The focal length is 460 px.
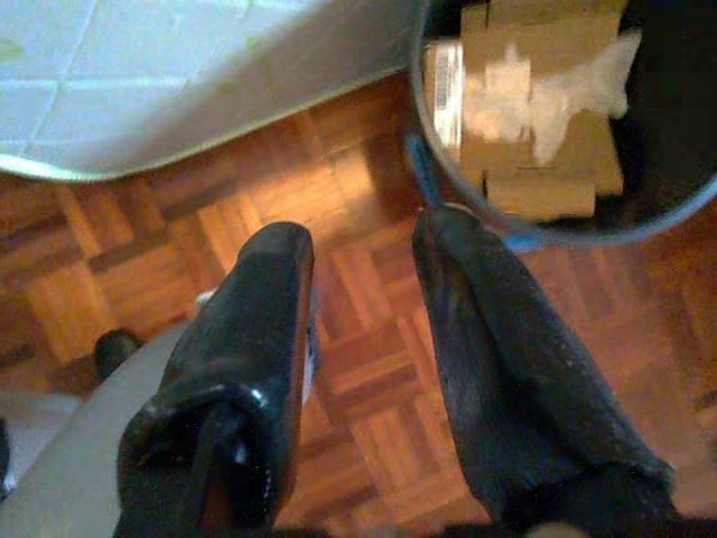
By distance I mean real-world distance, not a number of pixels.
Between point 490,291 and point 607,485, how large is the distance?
0.099ft

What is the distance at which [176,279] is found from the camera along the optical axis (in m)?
0.665

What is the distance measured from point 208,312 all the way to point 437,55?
1.306 feet

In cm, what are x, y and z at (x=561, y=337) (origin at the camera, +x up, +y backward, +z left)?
(-1.0, -6.2, -2.8)

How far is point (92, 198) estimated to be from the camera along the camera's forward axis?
640 millimetres

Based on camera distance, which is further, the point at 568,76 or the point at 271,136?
the point at 271,136

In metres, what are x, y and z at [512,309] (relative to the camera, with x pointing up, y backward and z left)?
(-0.006, -0.062, -0.021)

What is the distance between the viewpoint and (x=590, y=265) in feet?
2.335

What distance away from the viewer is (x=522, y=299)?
6.4 centimetres

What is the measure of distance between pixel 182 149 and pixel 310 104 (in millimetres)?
172

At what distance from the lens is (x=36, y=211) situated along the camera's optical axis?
640mm

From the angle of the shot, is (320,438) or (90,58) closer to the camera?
(90,58)

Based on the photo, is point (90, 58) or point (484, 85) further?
point (484, 85)

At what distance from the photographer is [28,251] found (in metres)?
0.645

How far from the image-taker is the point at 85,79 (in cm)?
31.8

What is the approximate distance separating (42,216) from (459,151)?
1.921 ft

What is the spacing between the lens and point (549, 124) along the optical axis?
44.3cm

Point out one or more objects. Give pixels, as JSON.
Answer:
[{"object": "round dark bin", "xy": [672, 167]}]
